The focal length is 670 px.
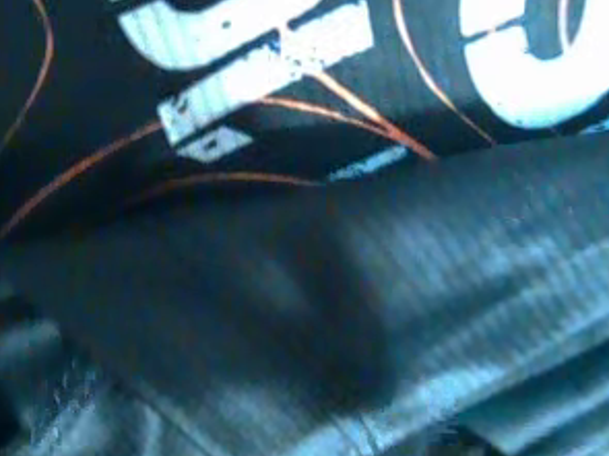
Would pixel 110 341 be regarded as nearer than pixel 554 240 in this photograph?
Yes

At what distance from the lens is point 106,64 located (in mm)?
81

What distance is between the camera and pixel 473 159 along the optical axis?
0.105m

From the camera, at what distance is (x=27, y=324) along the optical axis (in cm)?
8.9

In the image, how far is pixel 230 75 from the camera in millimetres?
88

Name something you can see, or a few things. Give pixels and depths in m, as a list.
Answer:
- jersey (248, 306): 0.092 m

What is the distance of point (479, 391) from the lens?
0.115 meters

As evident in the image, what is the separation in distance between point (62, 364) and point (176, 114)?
3.9 centimetres

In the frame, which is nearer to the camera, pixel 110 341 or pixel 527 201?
pixel 110 341

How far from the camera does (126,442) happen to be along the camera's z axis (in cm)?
10.0

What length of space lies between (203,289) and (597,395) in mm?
81

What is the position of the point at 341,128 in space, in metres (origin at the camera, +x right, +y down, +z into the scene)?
(0.005, -0.014, 0.097)

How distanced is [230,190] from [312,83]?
19 mm

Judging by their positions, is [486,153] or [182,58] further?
[486,153]

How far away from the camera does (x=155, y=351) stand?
0.290 ft

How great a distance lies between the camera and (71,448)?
0.096 meters

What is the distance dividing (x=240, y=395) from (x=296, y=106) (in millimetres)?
41

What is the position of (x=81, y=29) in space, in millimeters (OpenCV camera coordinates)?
(-27, -24, 78)
